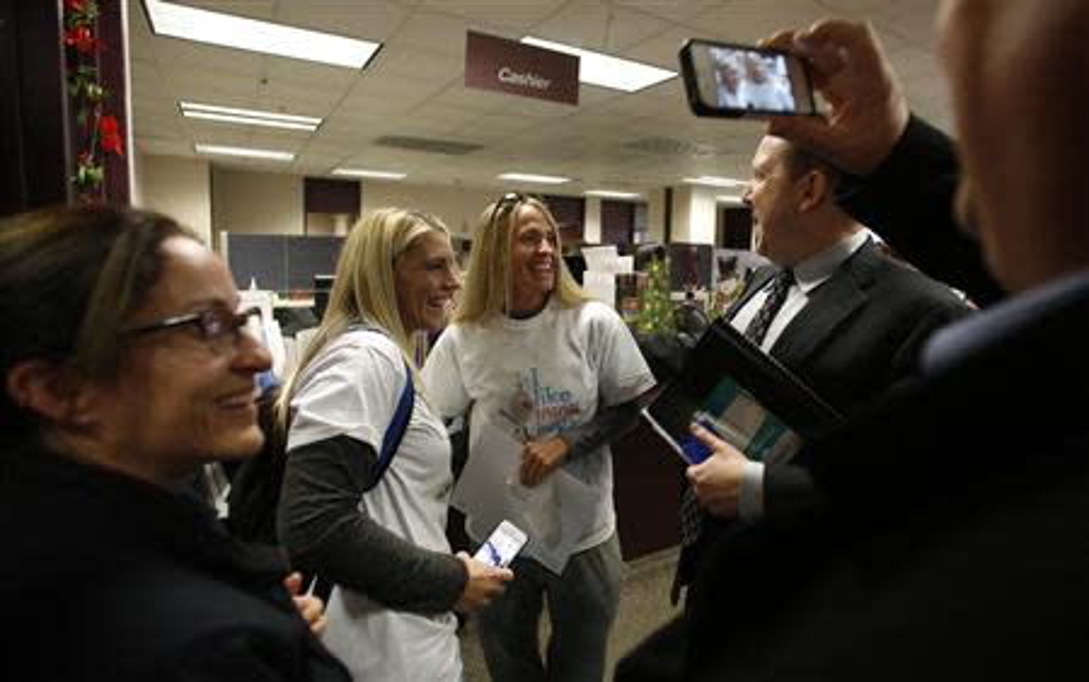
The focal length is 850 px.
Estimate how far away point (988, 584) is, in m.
0.475
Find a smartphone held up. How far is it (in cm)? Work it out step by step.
Pixel: (744, 81)
Endpoints: (681, 71), (811, 93)
Apparent size = √((811 − 681)² + (93 − 71)²) = 132 px
Actual size ≈ 13.4 cm
Distance from the camera = focal length × actual size / apparent size = 850 × 13.4 / 132 = 86.3 cm
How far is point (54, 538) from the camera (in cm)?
70.0
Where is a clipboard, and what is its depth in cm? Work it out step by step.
Pixel: (739, 402)
Endpoints: (664, 390), (843, 419)
Apparent size = √((843 − 664)² + (419 − 390)²) = 181 px
Actual size ≈ 25.5 cm
Distance from the camera = focal length × actual size / apparent size = 850 × 25.5 / 181 = 119.8 cm
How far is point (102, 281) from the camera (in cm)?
77.0
